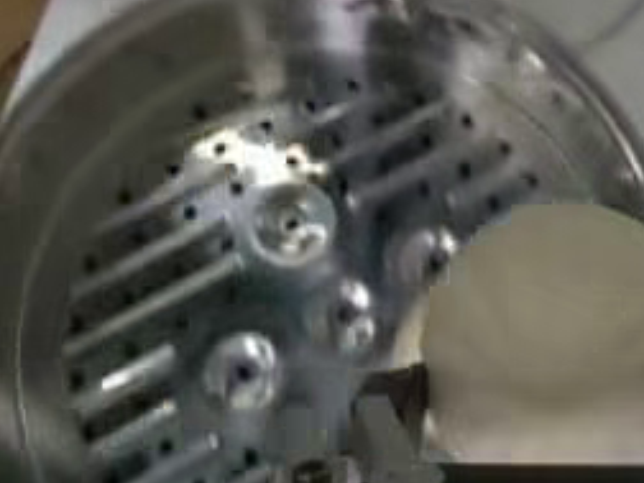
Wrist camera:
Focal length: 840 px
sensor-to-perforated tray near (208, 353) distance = 41.6 centimetres.
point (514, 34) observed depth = 37.8 centimetres.
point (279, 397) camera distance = 40.9 centimetres.
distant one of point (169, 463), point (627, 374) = Point (169, 463).
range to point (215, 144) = 44.5 centimetres.
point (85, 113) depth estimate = 40.8 centimetres.
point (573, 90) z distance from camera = 36.9 centimetres.
